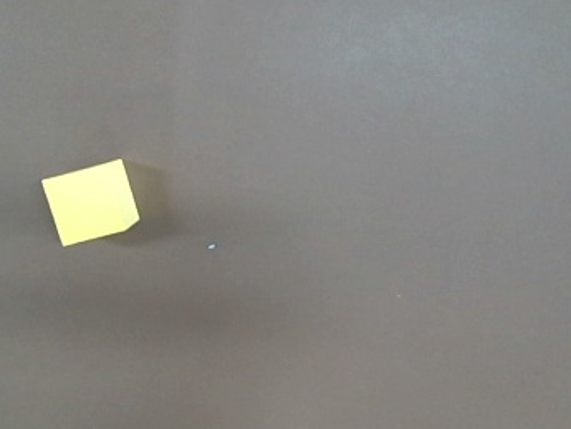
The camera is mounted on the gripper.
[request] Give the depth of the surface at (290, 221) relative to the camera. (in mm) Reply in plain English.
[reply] Depth: 639 mm.
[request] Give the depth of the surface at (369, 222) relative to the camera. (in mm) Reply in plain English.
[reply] Depth: 638 mm.
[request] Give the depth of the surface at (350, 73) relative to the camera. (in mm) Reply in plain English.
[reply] Depth: 615 mm.
